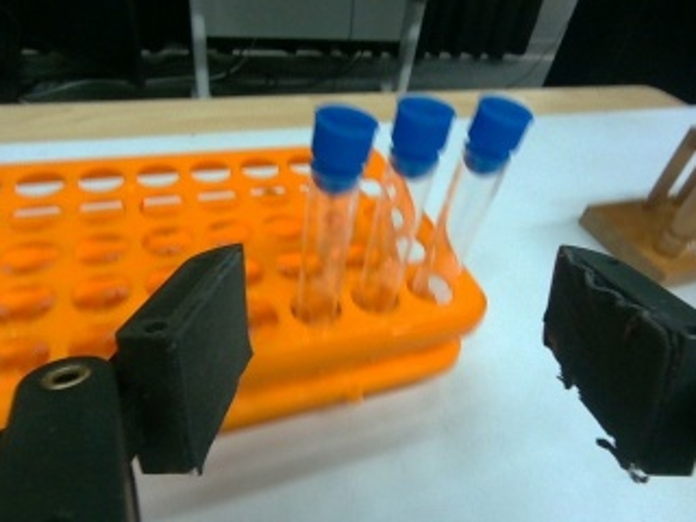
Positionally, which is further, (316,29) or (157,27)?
(157,27)

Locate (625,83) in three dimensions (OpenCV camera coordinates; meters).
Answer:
(0.744, -0.476, 1.249)

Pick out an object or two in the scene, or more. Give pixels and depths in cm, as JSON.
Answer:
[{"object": "orange rack", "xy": [33, 251], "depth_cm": 16.8}]

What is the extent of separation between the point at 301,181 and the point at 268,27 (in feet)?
5.22

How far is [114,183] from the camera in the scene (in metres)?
0.21

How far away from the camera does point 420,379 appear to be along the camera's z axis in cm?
20.6

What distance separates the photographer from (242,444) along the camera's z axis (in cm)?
17.4

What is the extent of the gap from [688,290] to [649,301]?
0.26m

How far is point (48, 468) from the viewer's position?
50 millimetres

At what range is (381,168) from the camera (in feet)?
0.78

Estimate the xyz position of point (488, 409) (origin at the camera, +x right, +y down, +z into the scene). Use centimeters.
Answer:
(6.0, 6.3, 19.9)

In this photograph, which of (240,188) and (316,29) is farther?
(316,29)

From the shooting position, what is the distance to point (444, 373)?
0.689 feet

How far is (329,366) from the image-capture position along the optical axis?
0.16m

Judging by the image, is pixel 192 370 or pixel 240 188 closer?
pixel 192 370

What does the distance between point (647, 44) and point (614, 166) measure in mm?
1059

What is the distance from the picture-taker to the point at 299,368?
158mm
